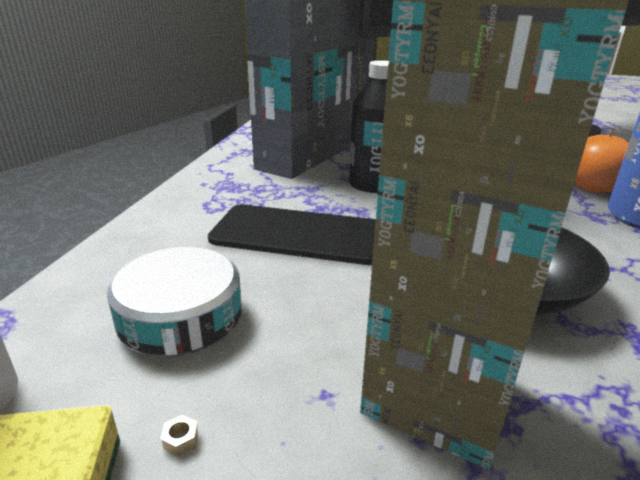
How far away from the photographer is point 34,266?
5.797ft

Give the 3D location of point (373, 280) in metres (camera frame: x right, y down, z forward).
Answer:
(0.025, 0.019, 0.219)

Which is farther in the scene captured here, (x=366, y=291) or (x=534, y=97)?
(x=366, y=291)

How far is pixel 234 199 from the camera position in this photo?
509 millimetres

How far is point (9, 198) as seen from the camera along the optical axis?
228.6cm

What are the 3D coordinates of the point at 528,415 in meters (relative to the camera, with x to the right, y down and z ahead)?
(0.116, 0.097, 0.264)

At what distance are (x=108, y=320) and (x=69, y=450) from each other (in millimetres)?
131

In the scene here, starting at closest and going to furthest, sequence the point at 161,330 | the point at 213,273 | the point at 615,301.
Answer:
the point at 161,330, the point at 213,273, the point at 615,301

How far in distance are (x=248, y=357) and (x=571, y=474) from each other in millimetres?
186

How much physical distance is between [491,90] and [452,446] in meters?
0.173

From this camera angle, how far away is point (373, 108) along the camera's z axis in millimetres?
486

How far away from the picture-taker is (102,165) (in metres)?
2.690

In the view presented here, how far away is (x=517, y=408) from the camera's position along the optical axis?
0.268 m

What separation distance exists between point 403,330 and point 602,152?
40.7 centimetres

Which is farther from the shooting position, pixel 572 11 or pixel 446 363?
pixel 446 363

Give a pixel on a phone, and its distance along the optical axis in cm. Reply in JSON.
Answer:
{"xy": [296, 233], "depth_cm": 42.7}

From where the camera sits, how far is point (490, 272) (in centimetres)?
18.9

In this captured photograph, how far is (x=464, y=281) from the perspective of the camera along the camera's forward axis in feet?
0.643
